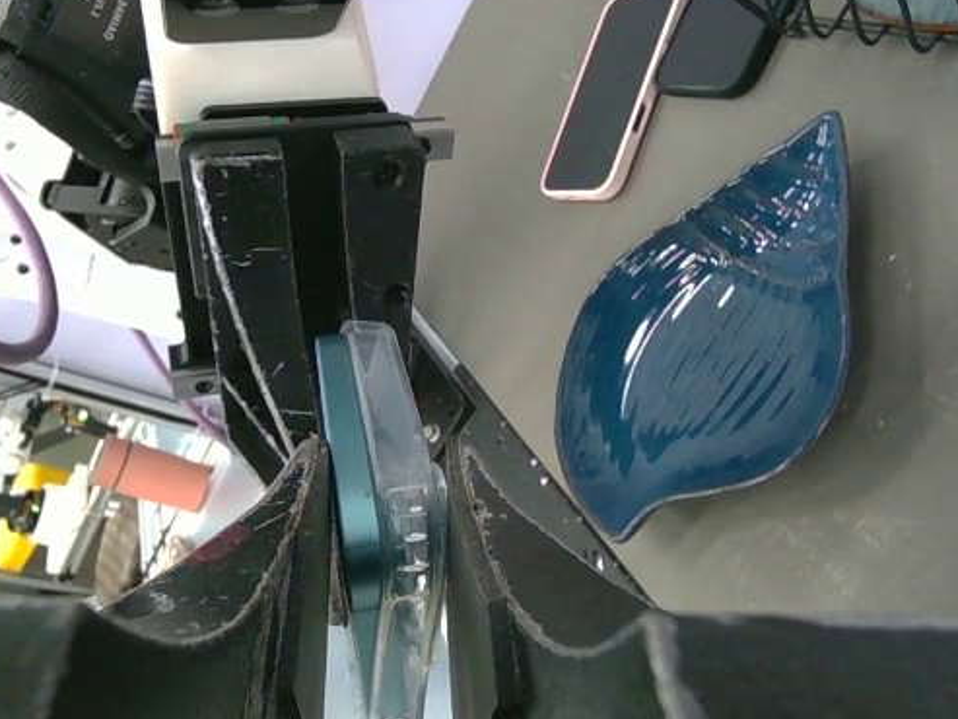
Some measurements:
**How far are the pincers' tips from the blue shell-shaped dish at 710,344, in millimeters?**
Around 262 millimeters, I'd say.

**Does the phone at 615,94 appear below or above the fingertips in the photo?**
The phone at 615,94 appears above the fingertips in the photo.

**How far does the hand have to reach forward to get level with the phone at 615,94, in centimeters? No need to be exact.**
Approx. 37 centimeters.

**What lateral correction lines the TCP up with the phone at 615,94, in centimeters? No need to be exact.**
14 centimeters right.

